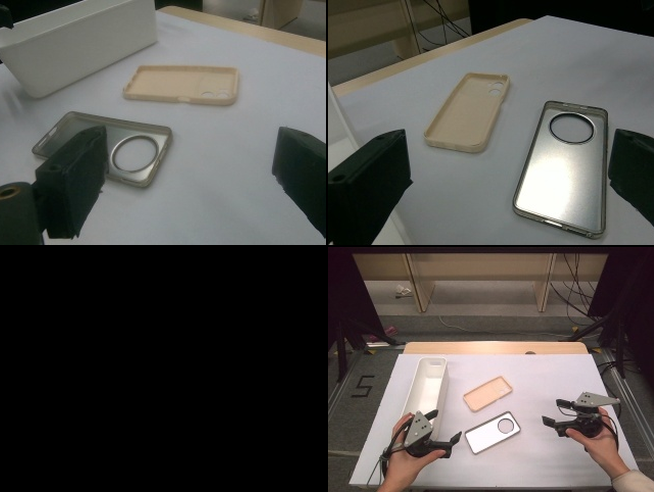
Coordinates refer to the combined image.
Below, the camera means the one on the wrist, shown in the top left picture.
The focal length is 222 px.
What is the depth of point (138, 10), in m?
0.391
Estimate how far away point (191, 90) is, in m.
0.329
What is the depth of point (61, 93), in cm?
37.0
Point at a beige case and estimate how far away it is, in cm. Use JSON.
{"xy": [182, 85], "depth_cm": 34.0}
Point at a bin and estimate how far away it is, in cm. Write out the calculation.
Position in the image: (77, 43)
Edge pixels: (7, 67), (155, 17)
Span in pixels = sqrt((155 - 7)^2 + (67 - 17)^2) = 156 px
Real span: about 25.9 cm
Depth = focal length * real span / span in pixels = 222 * 25.9 / 156 = 36.9 cm
